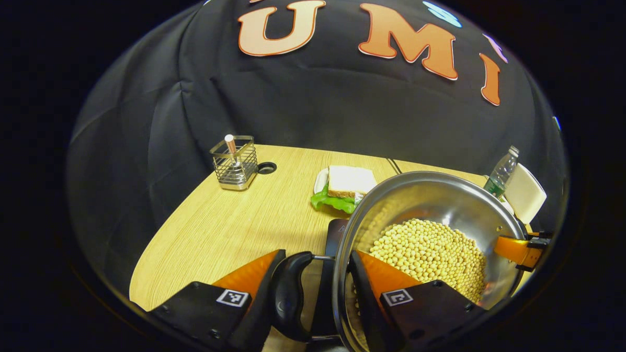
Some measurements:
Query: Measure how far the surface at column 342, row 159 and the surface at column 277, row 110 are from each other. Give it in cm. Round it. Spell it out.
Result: twenty-eight centimetres
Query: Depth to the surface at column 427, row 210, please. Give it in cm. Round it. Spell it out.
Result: twenty centimetres
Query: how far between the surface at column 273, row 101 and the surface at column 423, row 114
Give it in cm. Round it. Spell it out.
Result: forty-nine centimetres
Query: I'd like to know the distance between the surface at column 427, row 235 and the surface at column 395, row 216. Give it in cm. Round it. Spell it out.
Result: six centimetres
